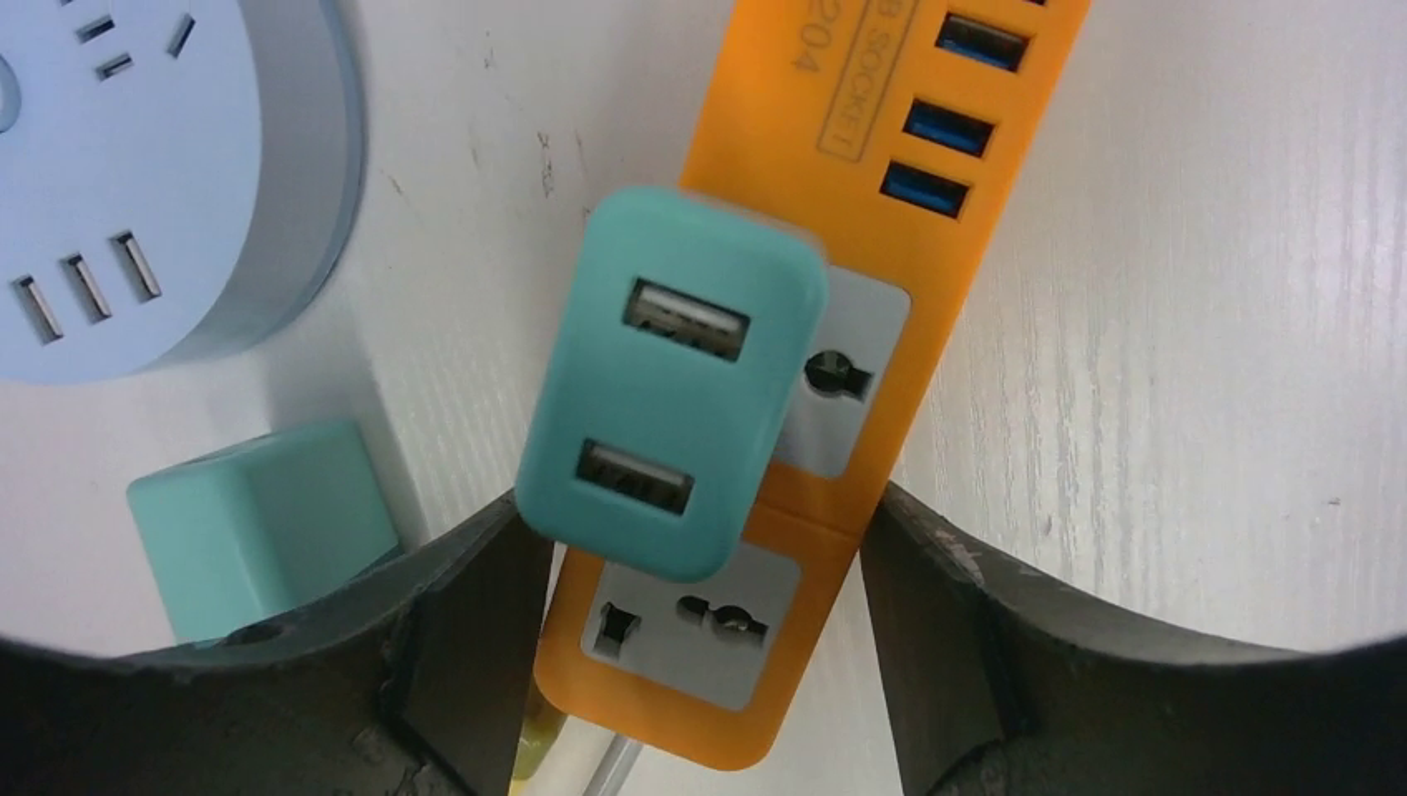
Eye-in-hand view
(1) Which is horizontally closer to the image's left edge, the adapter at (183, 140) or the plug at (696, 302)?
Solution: The adapter.
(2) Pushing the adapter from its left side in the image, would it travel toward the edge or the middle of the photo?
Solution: The middle.
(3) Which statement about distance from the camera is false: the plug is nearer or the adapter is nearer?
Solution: The adapter is nearer.
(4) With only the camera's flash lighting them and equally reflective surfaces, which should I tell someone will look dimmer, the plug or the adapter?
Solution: The adapter.
